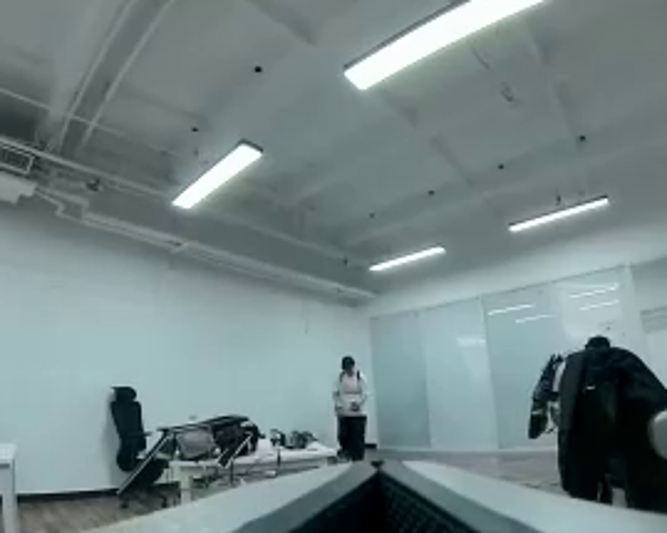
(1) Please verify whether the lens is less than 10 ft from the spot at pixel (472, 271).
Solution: no
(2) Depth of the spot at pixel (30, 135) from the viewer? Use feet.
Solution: 9.8 ft
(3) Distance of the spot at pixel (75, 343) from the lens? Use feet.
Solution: 10.8 ft
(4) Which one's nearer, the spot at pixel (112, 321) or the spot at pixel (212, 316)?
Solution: the spot at pixel (112, 321)
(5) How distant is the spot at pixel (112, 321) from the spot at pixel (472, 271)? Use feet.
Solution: 15.5 ft
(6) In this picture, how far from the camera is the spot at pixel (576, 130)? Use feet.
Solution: 11.6 ft
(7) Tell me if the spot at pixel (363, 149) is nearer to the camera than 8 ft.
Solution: no
